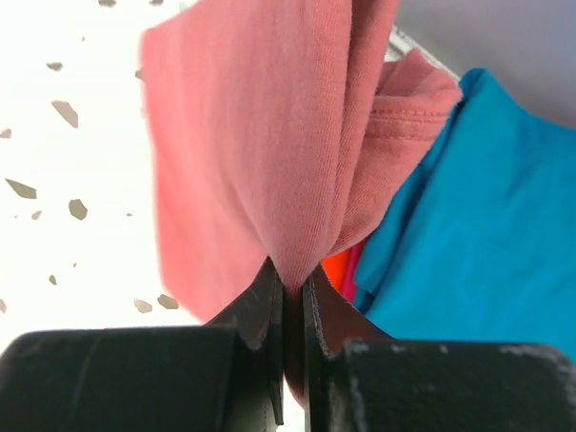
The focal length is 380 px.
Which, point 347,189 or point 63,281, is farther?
point 63,281

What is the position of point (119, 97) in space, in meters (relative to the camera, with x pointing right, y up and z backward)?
(-0.142, 0.100, -0.319)

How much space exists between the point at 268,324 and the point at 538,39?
297mm

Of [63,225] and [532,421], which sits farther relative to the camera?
[63,225]

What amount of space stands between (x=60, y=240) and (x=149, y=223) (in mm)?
78

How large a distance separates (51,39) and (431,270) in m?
0.352

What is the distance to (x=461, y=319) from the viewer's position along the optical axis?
28.4cm

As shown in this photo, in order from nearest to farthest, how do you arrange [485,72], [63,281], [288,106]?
1. [288,106]
2. [485,72]
3. [63,281]

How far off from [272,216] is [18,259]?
0.312 m

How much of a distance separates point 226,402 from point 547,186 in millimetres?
347

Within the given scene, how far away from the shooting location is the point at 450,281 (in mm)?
282

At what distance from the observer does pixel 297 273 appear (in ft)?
0.387

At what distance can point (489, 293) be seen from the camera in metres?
0.290

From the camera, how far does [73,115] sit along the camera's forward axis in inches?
12.45

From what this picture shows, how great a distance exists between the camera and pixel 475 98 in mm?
262

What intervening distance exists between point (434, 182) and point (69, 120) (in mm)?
299

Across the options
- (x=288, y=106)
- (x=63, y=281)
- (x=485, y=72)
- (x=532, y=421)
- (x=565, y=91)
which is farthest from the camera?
(x=63, y=281)

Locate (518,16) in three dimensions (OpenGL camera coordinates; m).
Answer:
(0.159, 0.138, -0.253)

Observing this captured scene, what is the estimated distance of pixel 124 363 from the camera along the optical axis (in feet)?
0.106

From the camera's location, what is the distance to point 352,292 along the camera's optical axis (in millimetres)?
312

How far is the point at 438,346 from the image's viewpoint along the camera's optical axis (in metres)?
0.033

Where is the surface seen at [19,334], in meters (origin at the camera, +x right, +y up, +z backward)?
(-0.241, -0.107, -0.338)
